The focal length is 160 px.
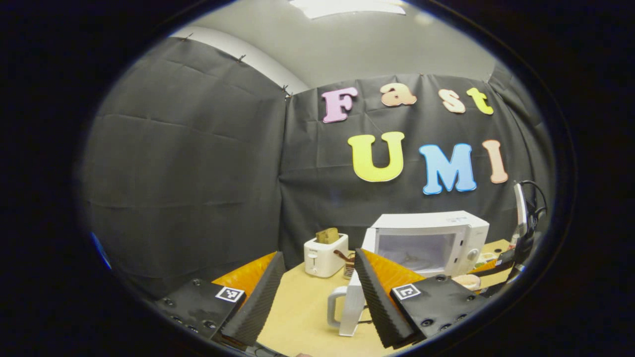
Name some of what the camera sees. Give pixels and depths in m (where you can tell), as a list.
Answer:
- white handle (331,307)
- white toaster (325,255): 0.534 m
- microwave (427,243)
- doughnut (467,281)

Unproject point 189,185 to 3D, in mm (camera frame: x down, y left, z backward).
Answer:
(14, 583, -549)

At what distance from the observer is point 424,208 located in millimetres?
726

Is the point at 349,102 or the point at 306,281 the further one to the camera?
the point at 349,102

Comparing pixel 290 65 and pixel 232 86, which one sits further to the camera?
pixel 290 65

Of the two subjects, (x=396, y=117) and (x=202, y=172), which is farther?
(x=396, y=117)

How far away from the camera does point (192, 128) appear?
1.814 ft

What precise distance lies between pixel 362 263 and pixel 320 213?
86.5 cm

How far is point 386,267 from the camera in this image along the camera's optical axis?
0.098 meters

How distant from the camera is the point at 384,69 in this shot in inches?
69.49

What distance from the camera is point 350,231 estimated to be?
0.873 metres

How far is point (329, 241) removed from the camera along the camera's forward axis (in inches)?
24.38

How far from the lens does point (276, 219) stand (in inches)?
39.10

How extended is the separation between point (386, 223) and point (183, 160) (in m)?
0.910

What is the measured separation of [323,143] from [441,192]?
0.828 metres

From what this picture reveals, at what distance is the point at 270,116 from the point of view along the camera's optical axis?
1045 millimetres

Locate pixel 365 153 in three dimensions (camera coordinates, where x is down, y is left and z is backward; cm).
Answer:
(-19.3, -28.3, -89.9)

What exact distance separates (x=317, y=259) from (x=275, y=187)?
0.634 metres
